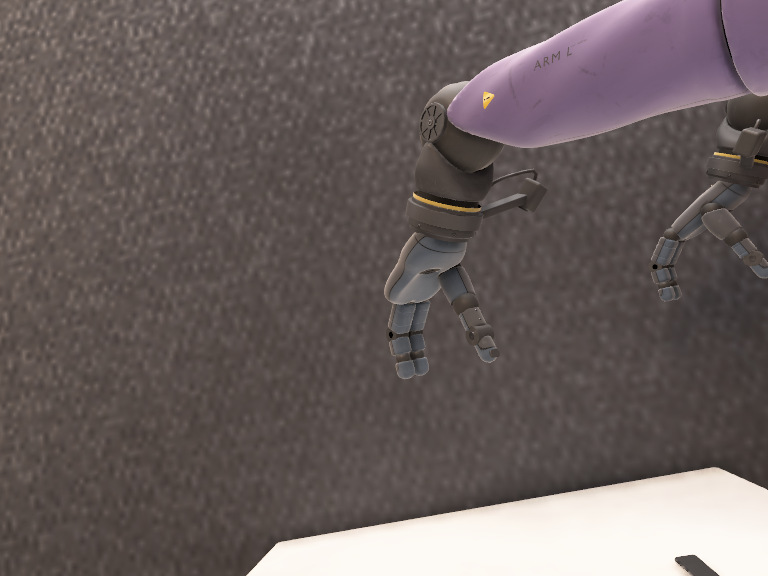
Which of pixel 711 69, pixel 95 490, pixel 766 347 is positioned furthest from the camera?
pixel 95 490

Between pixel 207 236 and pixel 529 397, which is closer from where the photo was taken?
pixel 529 397

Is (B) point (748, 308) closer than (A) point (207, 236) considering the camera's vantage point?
Yes

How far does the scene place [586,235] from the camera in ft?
2.46

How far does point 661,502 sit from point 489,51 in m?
0.70

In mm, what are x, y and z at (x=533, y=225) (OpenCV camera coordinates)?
(231, -96, 763)

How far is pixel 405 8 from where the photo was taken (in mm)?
841

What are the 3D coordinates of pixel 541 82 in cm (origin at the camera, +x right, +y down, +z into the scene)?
(9.6, -12.6, 30.2)

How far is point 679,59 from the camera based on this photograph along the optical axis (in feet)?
0.80

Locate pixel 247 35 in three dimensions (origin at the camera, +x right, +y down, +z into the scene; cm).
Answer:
(-24.3, -44.9, 87.9)

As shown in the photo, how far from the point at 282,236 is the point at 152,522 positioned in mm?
505

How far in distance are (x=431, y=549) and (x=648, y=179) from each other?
23.95 inches

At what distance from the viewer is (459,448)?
2.419 feet

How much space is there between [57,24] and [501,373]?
103.8cm

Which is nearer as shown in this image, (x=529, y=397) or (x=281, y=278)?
(x=529, y=397)

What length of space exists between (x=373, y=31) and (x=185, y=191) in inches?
16.71

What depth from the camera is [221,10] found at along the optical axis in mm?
894

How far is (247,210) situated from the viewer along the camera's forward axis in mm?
836

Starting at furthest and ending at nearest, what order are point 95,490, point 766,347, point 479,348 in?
point 95,490 → point 766,347 → point 479,348

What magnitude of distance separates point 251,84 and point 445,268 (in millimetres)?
616

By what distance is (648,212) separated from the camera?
74.0cm

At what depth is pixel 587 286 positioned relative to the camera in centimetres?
73.9

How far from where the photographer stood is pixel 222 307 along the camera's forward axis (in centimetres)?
82.1
